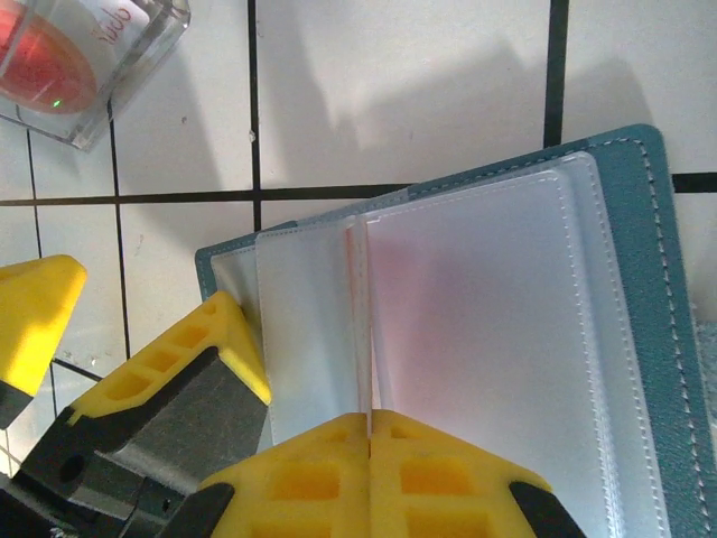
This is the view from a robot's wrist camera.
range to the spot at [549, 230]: 9.8 centimetres.
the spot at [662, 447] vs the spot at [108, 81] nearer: The spot at [662, 447].
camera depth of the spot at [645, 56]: 9.1 centimetres.
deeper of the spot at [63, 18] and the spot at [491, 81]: The spot at [63, 18].
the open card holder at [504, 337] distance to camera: 10.7 centimetres.
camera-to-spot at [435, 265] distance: 11.5 centimetres.
